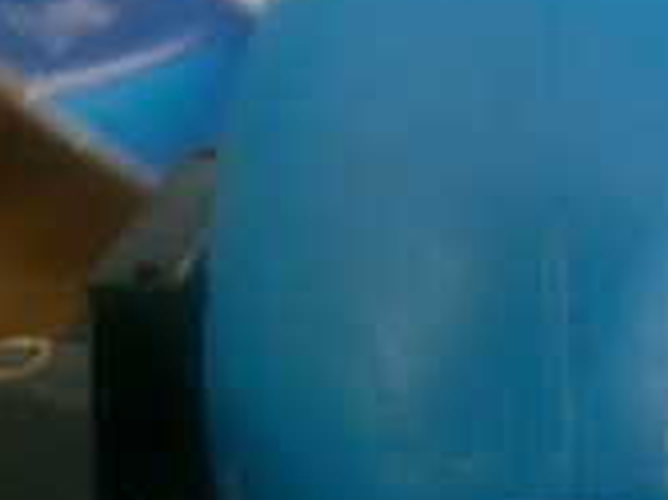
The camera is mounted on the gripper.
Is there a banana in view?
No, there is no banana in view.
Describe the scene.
A large, smooth blue object with a rounded side fills most of the blurry view. To its left is a dark, block-like piece with a small hole in its top, and a tan ring-shaped item sits near the left edge. Behind them is something brown and a blue and white printed surface.
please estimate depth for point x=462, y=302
7cm, roughly.
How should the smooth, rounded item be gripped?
Gently, with a wide, even grip.
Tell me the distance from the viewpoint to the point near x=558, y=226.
It's roughly 6cm from the lens.
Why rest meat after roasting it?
Resting helps the meat keep its juices when it is cut.
